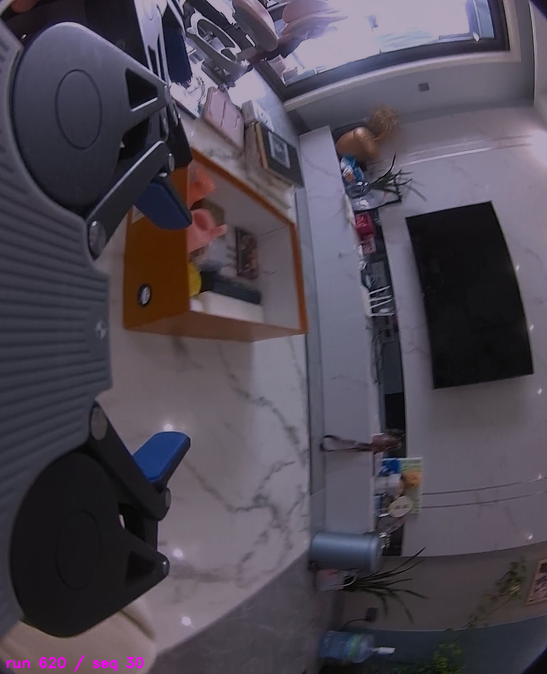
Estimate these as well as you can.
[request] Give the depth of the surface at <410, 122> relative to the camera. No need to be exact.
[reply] 2.0 m
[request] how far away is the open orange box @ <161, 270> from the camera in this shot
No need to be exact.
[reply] 0.3 m
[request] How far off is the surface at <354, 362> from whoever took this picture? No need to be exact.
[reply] 1.8 m
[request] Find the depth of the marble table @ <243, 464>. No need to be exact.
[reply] 0.5 m
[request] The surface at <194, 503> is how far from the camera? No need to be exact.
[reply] 0.4 m
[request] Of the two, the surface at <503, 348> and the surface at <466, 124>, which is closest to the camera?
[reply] the surface at <503, 348>
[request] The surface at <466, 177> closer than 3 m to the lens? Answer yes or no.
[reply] yes
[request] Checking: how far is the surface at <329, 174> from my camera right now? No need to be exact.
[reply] 2.1 m
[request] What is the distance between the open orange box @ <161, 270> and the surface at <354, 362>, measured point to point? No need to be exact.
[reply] 1.6 m
